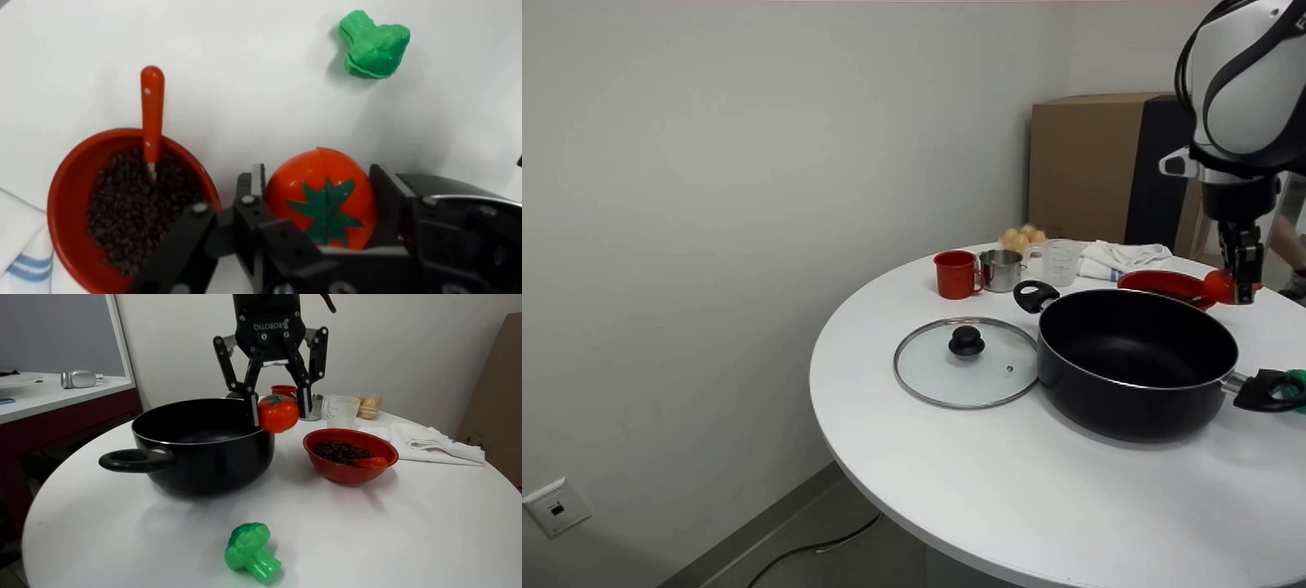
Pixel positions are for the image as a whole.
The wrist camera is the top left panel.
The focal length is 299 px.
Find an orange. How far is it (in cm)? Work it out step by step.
Position in the image: (338, 175)
Opposite edges: (282, 165), (373, 229)
Size in the image = sqrt((373 - 282)**2 + (229 - 165)**2) = 111 px
Physical size ~ 5.4 cm
Distance from the camera = focal length * physical size / size in the image = 299 * 5.4 / 111 = 14.5 cm
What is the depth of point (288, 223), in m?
0.102
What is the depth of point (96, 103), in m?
0.318
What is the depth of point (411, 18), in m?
0.278
